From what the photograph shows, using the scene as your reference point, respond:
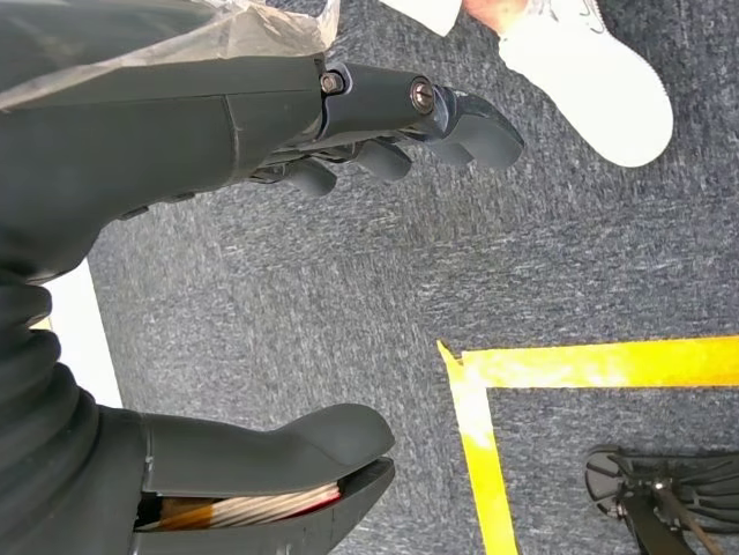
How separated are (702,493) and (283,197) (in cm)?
84.8

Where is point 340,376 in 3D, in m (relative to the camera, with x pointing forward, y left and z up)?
(1.017, 0.058, -0.201)

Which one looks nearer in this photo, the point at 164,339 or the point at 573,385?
the point at 573,385

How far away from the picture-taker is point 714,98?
545 millimetres

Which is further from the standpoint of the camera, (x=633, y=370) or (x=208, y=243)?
(x=208, y=243)

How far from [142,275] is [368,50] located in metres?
0.96

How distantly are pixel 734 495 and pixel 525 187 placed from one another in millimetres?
472

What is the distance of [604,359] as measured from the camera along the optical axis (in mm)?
676

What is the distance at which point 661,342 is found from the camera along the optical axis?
24.68 inches

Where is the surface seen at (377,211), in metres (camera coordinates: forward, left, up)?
(0.879, -0.014, 0.117)

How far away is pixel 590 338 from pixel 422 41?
508mm

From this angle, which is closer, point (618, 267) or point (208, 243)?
point (618, 267)

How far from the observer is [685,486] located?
0.61m

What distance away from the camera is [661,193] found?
0.60 meters

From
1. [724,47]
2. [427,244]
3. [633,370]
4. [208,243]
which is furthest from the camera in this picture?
[208,243]

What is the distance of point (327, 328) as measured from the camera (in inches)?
39.94

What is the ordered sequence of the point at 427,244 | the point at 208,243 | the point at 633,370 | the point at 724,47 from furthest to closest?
the point at 208,243, the point at 427,244, the point at 633,370, the point at 724,47

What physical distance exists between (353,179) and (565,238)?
15.34 inches

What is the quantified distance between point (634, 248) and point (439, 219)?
0.29 m

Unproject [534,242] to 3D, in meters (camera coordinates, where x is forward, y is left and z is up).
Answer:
(0.709, -0.238, 0.051)

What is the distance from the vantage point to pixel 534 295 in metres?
0.72

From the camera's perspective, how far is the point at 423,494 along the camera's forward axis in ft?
3.06

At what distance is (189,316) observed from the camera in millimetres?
1324
